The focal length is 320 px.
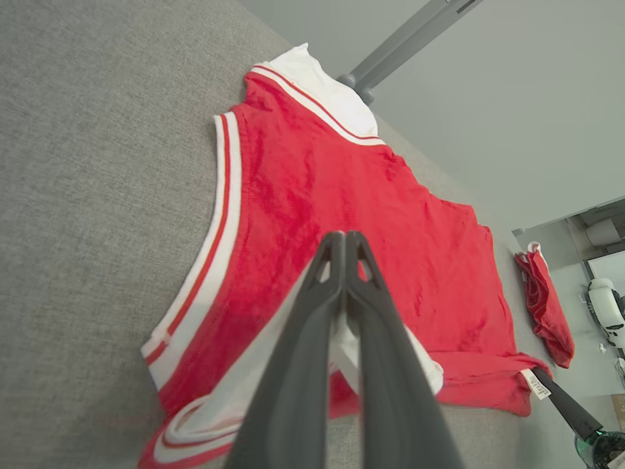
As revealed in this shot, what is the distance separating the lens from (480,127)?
2.582 feet

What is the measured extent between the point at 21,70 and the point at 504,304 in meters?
0.518

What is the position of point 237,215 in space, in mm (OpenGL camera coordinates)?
(-45, 12, -194)

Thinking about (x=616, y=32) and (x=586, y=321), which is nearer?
(x=616, y=32)

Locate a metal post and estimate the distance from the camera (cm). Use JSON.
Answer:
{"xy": [402, 42], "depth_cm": 60.5}

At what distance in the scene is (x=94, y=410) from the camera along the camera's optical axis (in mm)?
130

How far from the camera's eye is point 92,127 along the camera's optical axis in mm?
160

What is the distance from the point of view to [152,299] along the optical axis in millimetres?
154

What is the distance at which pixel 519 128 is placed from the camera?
0.785 meters

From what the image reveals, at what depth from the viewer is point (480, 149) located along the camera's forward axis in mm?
858

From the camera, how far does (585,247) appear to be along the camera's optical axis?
366.1 centimetres

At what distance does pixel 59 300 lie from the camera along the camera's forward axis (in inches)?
5.21

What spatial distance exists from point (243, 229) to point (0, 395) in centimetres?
12.1

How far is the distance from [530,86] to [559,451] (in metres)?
0.719

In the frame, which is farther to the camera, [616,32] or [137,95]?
[616,32]

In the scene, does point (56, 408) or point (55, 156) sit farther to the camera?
point (55, 156)

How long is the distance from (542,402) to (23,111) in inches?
24.20

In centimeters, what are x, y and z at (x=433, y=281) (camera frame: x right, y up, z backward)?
(12.2, -4.7, -31.1)
